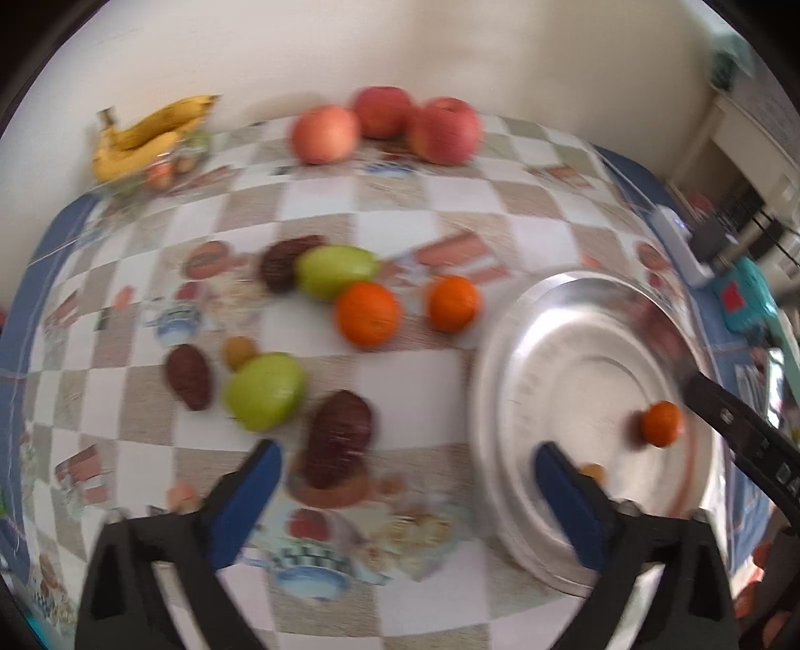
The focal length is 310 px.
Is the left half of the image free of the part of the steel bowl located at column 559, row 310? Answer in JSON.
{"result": "yes"}
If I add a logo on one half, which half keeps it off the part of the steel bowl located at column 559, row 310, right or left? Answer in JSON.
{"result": "left"}
